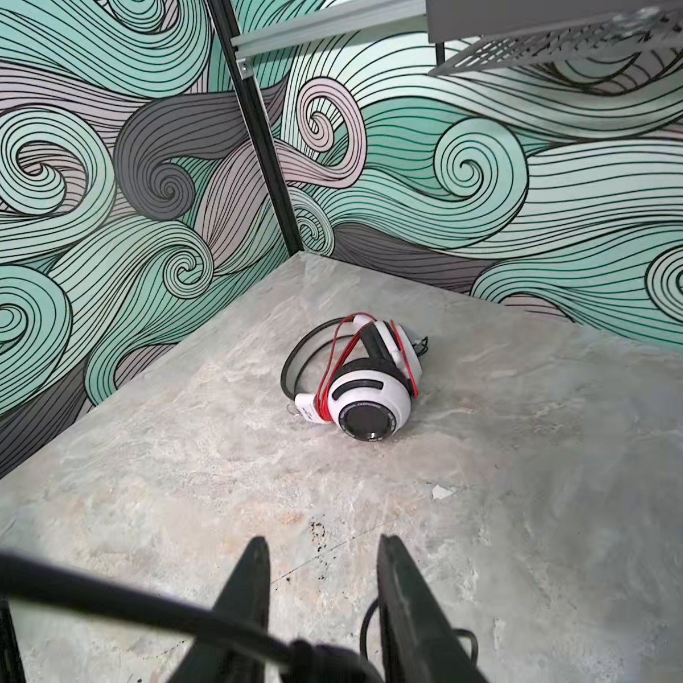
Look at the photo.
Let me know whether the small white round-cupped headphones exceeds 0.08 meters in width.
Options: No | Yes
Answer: Yes
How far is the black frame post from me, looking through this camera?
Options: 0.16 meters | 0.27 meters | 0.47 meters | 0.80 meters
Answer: 0.80 meters
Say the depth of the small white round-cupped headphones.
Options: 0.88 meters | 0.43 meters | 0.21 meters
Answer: 0.43 meters
